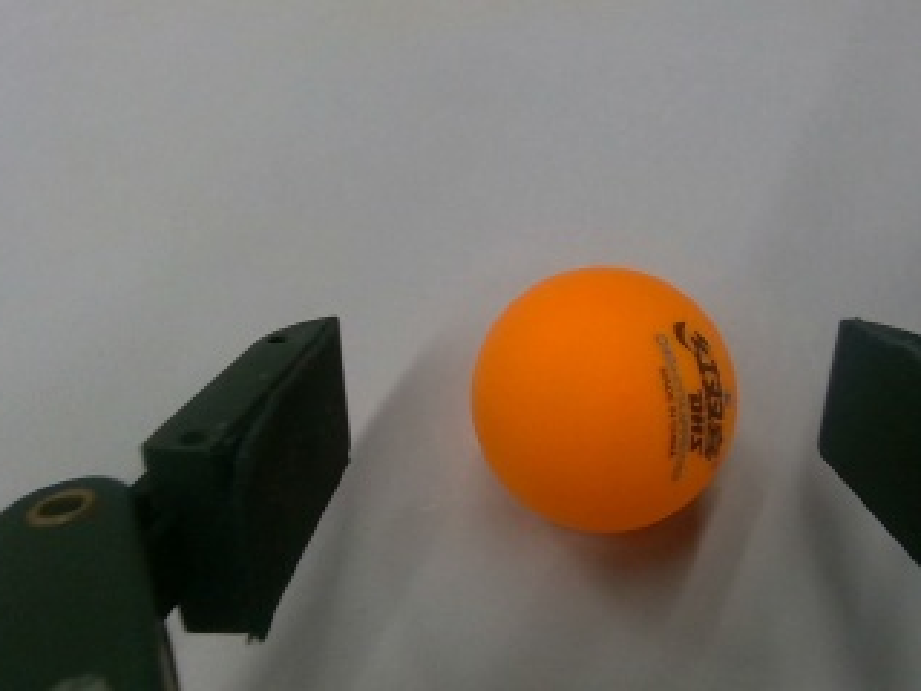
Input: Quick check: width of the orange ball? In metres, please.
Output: Maybe 0.036 meters.
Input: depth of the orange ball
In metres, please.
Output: Roughly 0.079 meters from the viewpoint.
